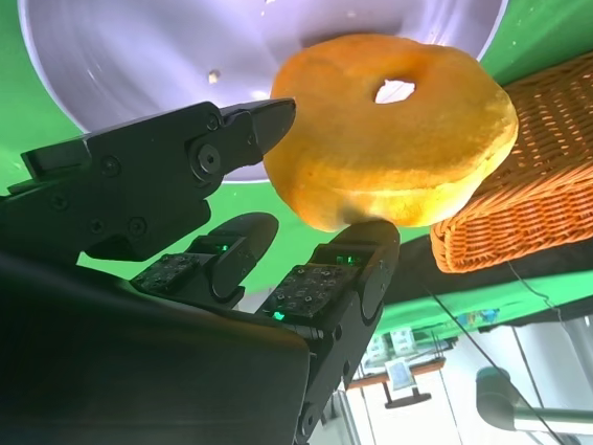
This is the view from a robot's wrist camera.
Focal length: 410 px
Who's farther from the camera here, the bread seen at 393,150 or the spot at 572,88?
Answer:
The spot at 572,88.
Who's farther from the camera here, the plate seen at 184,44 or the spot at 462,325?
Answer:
The spot at 462,325.
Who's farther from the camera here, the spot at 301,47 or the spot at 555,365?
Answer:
The spot at 555,365.
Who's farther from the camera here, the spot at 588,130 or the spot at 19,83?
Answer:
The spot at 588,130.
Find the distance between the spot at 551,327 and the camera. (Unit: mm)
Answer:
1611 millimeters.
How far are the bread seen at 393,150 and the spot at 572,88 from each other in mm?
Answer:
165 millimeters.
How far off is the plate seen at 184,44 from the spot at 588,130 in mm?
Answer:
220 millimeters.
